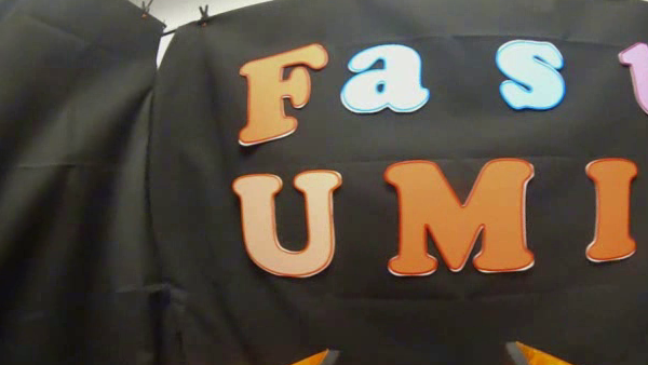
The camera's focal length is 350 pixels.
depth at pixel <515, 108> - 0.794 m
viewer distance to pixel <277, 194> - 0.934 m
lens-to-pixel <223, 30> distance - 1.086 m
